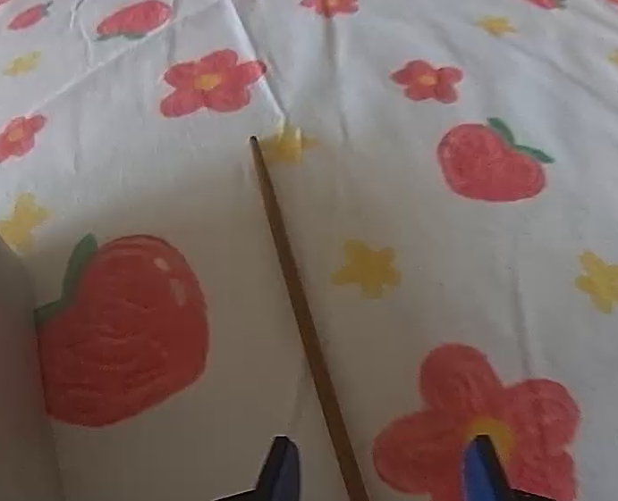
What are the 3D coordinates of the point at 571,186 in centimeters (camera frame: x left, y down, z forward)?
(-11.4, -3.1, 22.1)

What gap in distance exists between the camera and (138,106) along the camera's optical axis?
266 millimetres

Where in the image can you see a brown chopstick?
(328, 399)

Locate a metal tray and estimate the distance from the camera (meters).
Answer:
(4, 368), 0.152 meters

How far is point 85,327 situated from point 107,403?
3.3cm

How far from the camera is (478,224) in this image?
211 mm

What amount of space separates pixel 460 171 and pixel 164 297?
131 millimetres

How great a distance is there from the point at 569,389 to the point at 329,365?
8.3cm

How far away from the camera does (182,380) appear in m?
0.180

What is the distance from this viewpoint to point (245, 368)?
18.1cm

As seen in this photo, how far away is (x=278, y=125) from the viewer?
0.249 m

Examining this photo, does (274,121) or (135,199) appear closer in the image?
(135,199)

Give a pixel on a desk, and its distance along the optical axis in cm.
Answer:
(563, 3), 31.9 cm

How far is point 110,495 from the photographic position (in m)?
0.158

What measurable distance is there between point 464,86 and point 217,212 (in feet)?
0.453

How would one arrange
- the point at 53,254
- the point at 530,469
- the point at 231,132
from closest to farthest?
the point at 530,469 → the point at 53,254 → the point at 231,132

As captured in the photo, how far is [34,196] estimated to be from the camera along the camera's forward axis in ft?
0.775

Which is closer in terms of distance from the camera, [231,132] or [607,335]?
[607,335]

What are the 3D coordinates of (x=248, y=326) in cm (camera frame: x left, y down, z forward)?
(2.1, 2.6, 19.1)

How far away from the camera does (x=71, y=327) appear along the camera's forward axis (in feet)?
0.640
